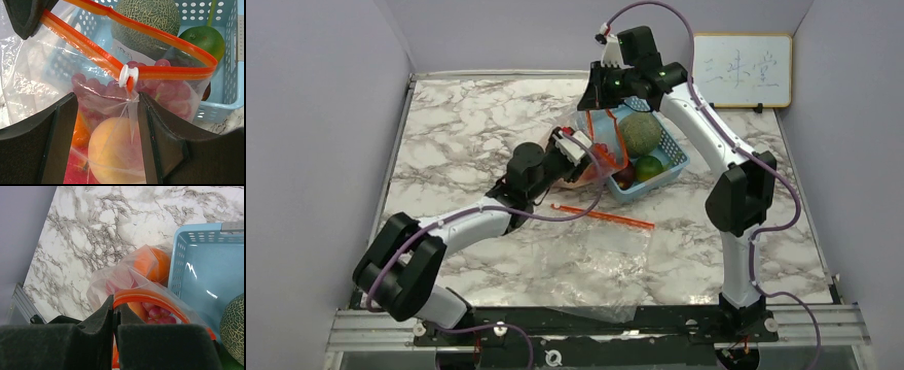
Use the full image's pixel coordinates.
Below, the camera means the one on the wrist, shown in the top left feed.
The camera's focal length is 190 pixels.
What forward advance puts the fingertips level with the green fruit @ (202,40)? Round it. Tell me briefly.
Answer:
About 0.14 meters along the axis.
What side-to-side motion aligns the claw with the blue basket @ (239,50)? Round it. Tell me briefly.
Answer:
Just about 0.17 meters to the right.
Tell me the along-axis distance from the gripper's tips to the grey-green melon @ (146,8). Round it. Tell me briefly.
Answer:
Approx. 0.17 meters.
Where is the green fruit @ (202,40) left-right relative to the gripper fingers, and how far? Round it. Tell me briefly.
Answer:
About 0.14 meters to the right.
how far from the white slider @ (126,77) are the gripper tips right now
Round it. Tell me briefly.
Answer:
roughly 0.03 meters
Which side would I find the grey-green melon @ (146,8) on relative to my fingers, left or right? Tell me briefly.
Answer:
It's right for the grey-green melon @ (146,8).
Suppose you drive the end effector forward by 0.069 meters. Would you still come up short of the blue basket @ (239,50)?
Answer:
yes
